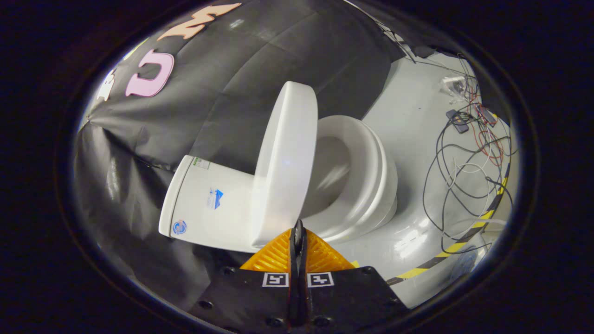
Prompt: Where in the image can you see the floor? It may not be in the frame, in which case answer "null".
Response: x=417, y=116

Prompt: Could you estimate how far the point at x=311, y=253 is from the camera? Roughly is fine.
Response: 98mm

